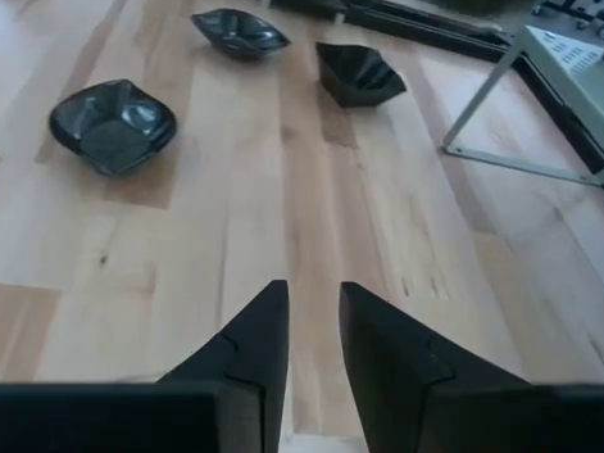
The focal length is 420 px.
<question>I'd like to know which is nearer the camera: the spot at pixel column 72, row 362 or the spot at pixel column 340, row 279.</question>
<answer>the spot at pixel column 72, row 362</answer>
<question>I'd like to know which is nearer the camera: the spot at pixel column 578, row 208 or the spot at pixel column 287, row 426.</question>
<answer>the spot at pixel column 287, row 426</answer>
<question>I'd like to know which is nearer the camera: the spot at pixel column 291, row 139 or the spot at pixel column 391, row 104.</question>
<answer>the spot at pixel column 291, row 139</answer>
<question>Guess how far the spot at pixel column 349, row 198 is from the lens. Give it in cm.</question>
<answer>approx. 36.7 cm</answer>
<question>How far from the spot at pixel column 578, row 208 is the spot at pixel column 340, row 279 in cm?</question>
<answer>approx. 32.7 cm</answer>
